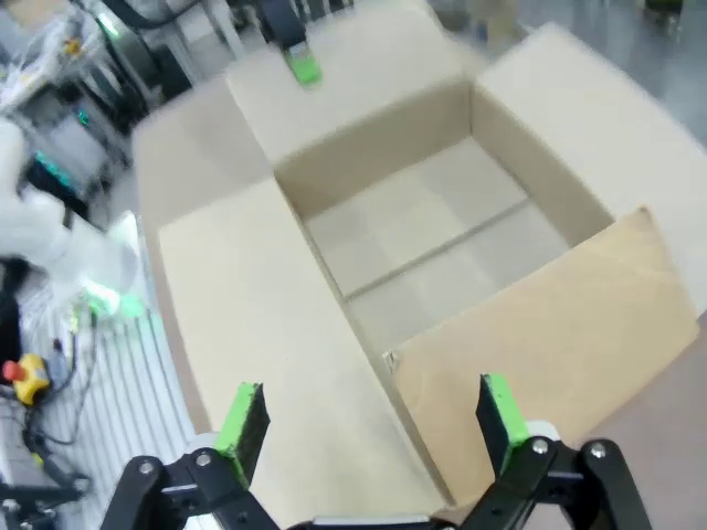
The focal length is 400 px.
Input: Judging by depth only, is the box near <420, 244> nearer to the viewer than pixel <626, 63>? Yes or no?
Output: yes
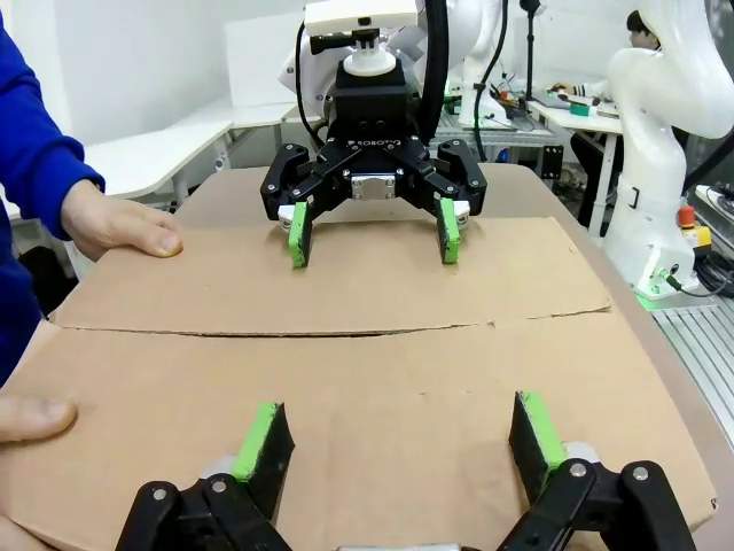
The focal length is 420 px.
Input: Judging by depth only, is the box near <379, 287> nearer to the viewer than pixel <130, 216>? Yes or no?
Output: yes
